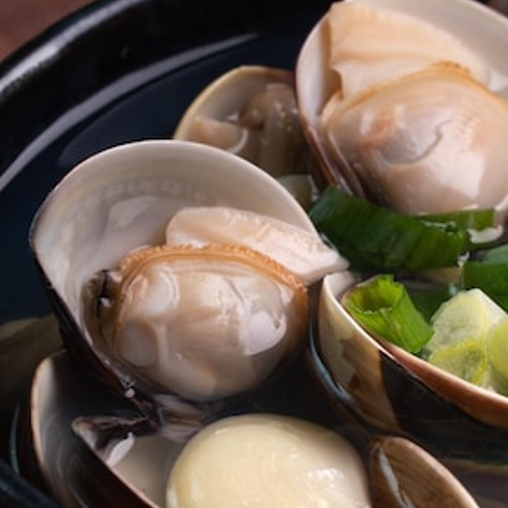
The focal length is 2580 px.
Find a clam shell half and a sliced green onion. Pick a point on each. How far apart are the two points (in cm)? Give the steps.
Clam shell half: pixel (478, 49), depth ≈ 37.4 cm
Sliced green onion: pixel (385, 234), depth ≈ 34.7 cm
Difference in the image plane ≈ 3.2 cm
Depth difference = 37.4 - 34.7 = 2.7 cm
Straight-line distance = sqrt(difference in the image plane^2 + depth difference^2) = sqrt(3.2^2 + 2.7^2) = 4.2 cm
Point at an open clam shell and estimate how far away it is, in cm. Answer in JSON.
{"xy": [136, 481], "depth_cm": 32.3}
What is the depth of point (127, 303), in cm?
33.3
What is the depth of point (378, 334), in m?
0.327
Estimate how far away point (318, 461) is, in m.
0.323
